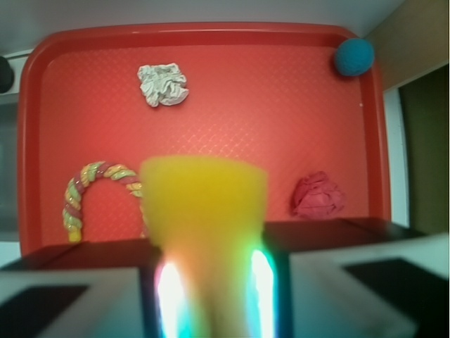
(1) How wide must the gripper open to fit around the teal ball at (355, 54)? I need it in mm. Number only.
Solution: 41
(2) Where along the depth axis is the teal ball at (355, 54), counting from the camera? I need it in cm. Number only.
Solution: 23.2
